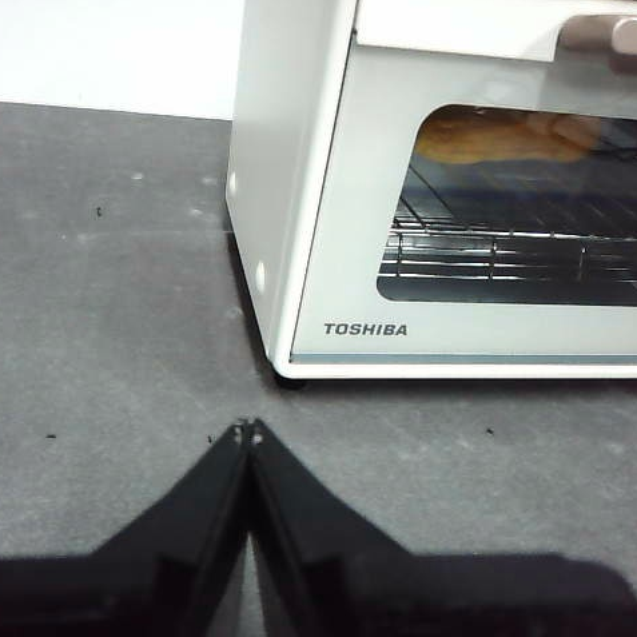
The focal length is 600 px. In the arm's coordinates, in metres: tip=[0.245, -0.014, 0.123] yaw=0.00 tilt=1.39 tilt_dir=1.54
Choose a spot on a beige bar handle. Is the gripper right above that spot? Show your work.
Beige bar handle: pixel (630, 42)
Spot straight below the gripper: below the image
Offset right in the image ~ 0.116 m
Offset up in the image ~ 0.123 m
Image right, in the arm's axes = (cos(yaw), sin(yaw)) = (cos(0.00), sin(0.00)) = (1.000, 0.000)
Image up, in the arm's axes = (-sin(yaw), cos(yaw)) = (0.000, 1.000)
Move = offset right * image right + offset up * image up = 0.116 * (1.000, 0.000) + 0.123 * (0.000, 1.000) = (0.116, 0.123) m
Target = tip + move = (0.245, -0.014) + (0.116, 0.123) = (0.361, 0.109) m
Length of the move = sqrt(0.116**2 + 0.123**2) = 0.169 m
Lined up (within 0.02 m)? 0.169 >= 0.02, so no
